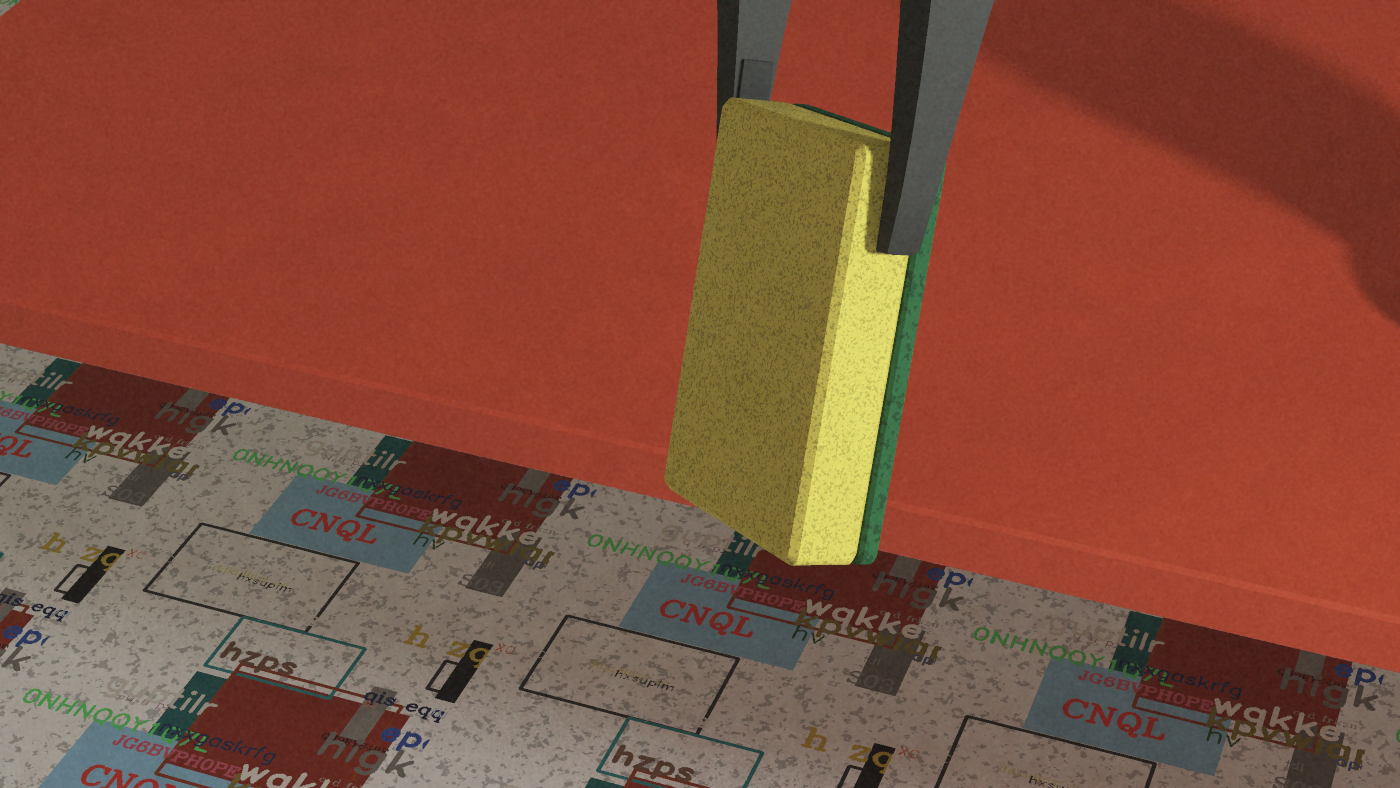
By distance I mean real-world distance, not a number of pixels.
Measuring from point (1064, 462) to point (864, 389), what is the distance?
1.367 ft

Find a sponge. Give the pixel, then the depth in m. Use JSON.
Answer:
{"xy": [796, 336], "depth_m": 0.688}

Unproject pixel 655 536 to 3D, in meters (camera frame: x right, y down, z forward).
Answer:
(-0.037, 0.117, 2.167)

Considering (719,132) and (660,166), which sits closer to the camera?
(719,132)

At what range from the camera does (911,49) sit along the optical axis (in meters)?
0.656

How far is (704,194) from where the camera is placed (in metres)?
1.258

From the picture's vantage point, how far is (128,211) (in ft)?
4.076

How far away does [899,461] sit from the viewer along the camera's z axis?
3.563ft

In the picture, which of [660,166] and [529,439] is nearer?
[529,439]

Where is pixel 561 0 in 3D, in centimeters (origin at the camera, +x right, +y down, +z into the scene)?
(-7.5, -21.3, 142.2)

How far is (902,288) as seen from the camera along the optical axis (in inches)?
26.91

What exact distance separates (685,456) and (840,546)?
0.209 ft

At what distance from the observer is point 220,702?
78.72 inches

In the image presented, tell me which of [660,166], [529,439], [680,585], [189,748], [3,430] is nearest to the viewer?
[529,439]

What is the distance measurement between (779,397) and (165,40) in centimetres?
77.3

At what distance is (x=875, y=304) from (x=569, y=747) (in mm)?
1322

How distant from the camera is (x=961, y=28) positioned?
0.654 metres

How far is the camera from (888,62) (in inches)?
53.81
